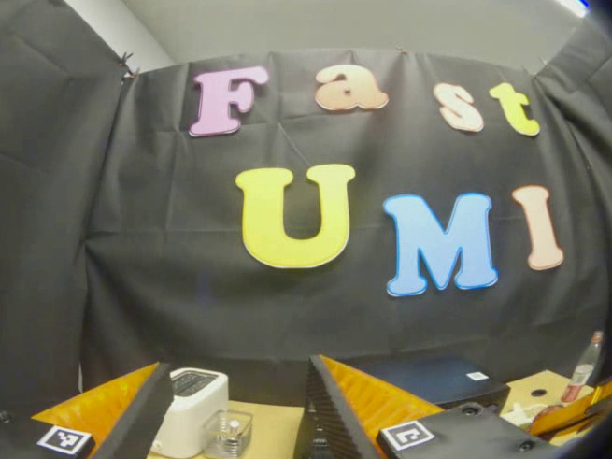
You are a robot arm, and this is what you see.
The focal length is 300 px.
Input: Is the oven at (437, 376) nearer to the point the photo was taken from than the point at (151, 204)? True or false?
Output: true
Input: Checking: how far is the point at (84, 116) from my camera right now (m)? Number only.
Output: 0.877
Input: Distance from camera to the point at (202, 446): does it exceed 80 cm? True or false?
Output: false
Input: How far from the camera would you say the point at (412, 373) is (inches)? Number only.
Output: 29.3
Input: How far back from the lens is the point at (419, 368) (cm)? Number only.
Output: 75.1
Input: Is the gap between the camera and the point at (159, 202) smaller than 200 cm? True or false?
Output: true
